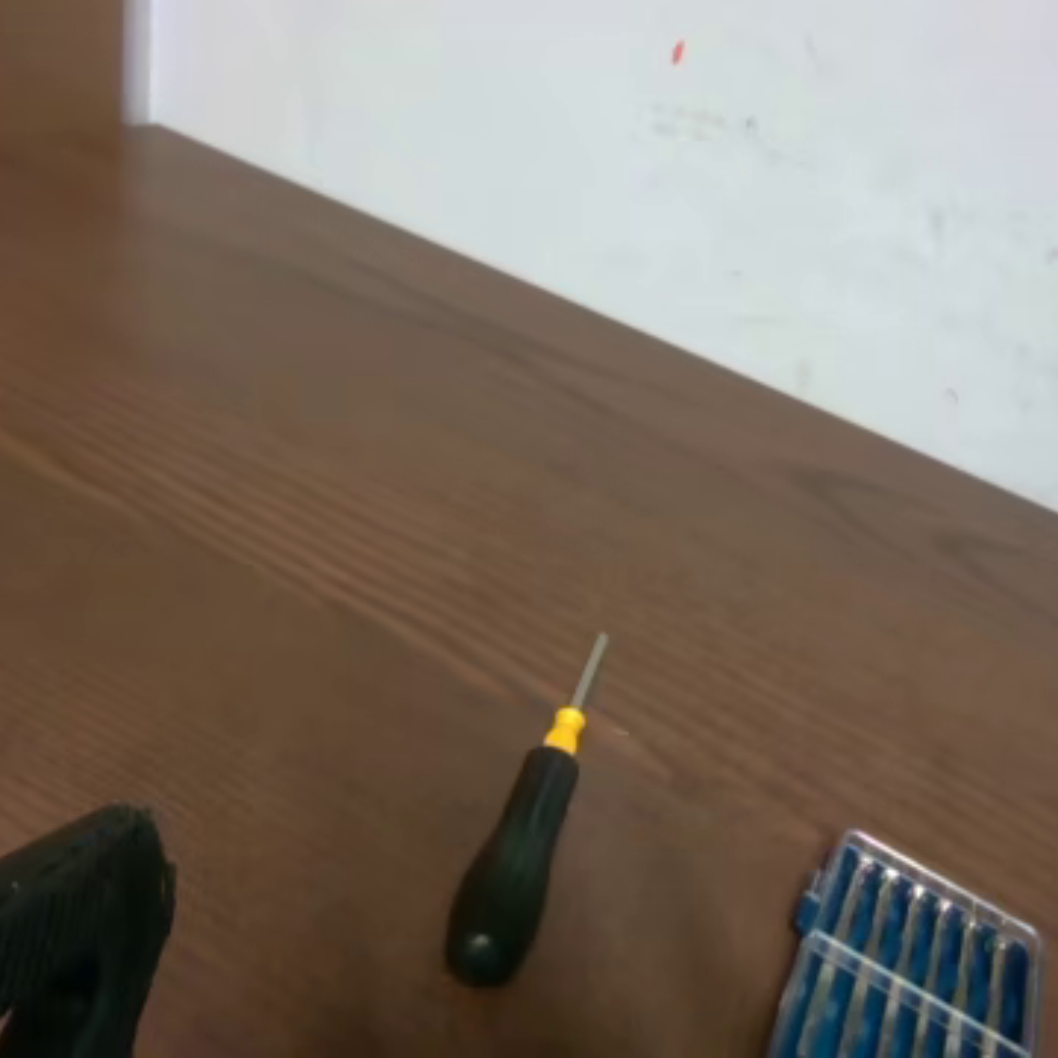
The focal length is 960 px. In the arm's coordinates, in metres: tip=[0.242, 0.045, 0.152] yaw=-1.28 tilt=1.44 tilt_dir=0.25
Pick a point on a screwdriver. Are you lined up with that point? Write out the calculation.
Screwdriver: at (495, 915)
Where the gripper would land if lowered straight down: below the image
Error right in the image ≈ 0.008 m
Error up in the image ≈ 0.090 m
Image right, in the arm's axes = (cos(yaw), sin(yaw)) = (cos(-1.28), sin(-1.28)) = (0.287, -0.958)
Image up, in the arm's axes = (-sin(yaw), cos(yaw)) = (0.958, 0.287)
Move = error right · image right + error up · image up = 0.008 · (0.287, -0.958) + 0.090 · (0.958, 0.287) = (0.089, 0.018) m
Target = tip + move = (0.242, 0.045) + (0.089, 0.018) = (0.331, 0.063) m
Distance to move = √(0.089² + 0.018²) = 0.091 m
Lined up (within 0.02 m)? 0.091 ≥ 0.02, so no
